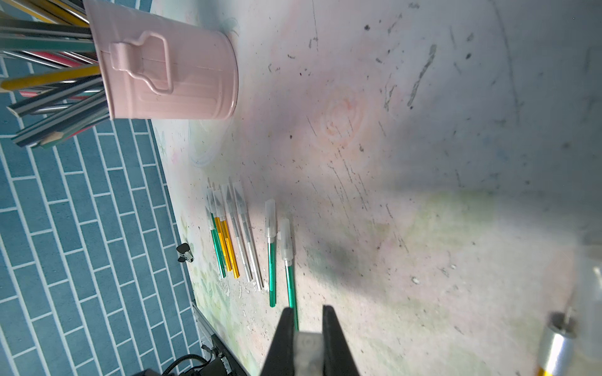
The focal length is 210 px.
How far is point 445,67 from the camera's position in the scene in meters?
0.104

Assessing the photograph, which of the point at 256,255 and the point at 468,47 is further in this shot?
the point at 256,255

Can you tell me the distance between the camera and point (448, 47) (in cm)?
10.2

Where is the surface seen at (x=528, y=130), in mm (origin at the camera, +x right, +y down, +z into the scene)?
(94, -25, 89)

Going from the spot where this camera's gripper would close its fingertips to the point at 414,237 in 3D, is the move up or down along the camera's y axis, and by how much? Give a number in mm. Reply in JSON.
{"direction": "up", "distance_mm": 26}

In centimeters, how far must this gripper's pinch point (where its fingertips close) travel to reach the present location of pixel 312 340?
2.0

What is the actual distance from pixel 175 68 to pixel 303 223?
0.178 metres

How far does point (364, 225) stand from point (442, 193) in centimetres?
5.6

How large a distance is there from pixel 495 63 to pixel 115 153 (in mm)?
788

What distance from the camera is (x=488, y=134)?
0.098 m

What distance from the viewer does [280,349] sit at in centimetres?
6.9

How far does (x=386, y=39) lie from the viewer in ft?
0.397

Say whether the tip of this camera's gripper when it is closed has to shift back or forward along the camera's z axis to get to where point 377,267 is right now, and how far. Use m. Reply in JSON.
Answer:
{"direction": "forward", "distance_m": 0.061}

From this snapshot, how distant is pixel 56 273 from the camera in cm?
51.5

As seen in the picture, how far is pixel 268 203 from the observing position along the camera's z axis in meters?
0.230

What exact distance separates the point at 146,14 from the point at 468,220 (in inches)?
11.17

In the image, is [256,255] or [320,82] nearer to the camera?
[320,82]

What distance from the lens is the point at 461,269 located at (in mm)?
117

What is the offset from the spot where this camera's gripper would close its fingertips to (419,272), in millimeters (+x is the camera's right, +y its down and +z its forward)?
(73, -4, 40)

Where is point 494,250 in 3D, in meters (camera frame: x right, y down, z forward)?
(0.095, 0.026, 0.105)

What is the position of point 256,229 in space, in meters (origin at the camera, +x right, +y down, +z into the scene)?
(-0.061, 0.043, 0.280)

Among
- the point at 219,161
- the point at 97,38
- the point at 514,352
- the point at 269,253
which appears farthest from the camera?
the point at 219,161

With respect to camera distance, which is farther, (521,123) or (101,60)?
(101,60)

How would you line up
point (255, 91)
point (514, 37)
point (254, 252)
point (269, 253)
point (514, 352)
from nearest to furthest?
point (514, 37)
point (514, 352)
point (255, 91)
point (269, 253)
point (254, 252)

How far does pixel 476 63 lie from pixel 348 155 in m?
0.080

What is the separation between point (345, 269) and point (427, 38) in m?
0.155

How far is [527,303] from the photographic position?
100 mm
